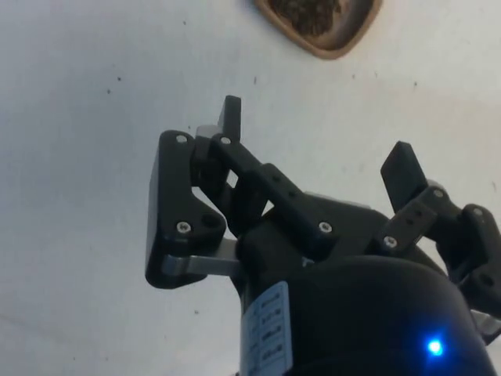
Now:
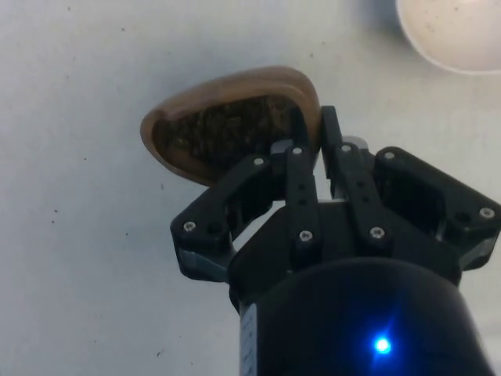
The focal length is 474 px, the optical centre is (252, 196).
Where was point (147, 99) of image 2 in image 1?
out of view
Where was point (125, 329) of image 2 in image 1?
[131, 238]
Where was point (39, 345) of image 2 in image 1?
[16, 239]
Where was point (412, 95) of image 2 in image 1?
out of view
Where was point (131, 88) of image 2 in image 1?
out of view
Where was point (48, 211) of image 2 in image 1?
[108, 76]
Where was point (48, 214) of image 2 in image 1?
[106, 80]
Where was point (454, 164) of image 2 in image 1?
out of view
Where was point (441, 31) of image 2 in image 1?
out of view
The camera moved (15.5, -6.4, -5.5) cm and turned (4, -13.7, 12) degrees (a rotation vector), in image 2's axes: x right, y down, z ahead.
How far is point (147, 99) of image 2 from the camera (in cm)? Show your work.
Match in image 1: out of view, so can't triangulate
Depth by eye ≈ 37.1 cm
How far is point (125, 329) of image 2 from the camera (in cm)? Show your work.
Match in image 1: (131, 238)
Lens distortion: small
Without the rotation = (131, 238) rotated by (-4, 13.7, -12) degrees = (260, 282)
Disparity in x = 260 − 125 = 135 px
Pixels from centre = 260 − 252 = 8 px
Depth = (focal length × move right − pixels from centre × move ahead) / disparity = (474 × 15.5 − 8 × (-5.5)) / 135 = (7347 − (-44)) / 135 = 7391 / 135 = 54.7 cm
